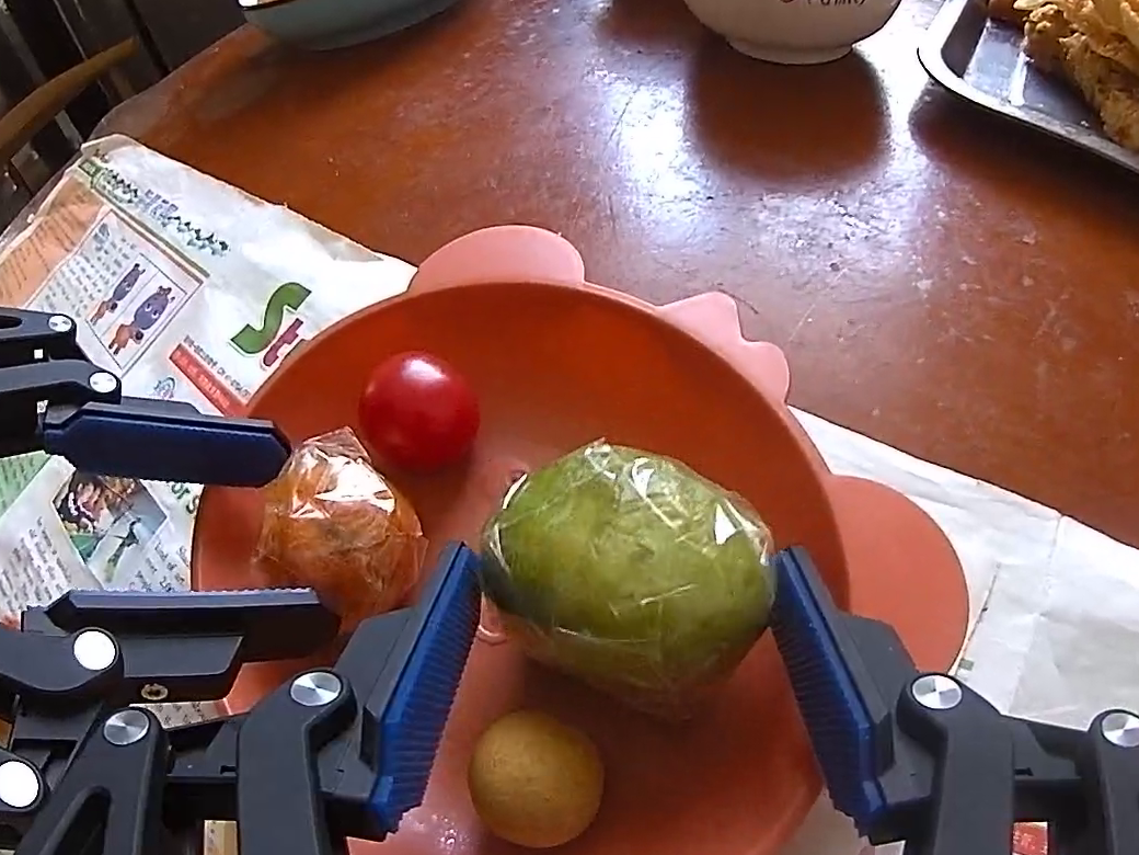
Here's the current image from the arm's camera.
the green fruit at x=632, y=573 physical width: 4.8 cm
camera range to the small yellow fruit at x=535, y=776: 10.2 cm
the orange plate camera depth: 16.6 cm
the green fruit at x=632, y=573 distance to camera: 10.1 cm
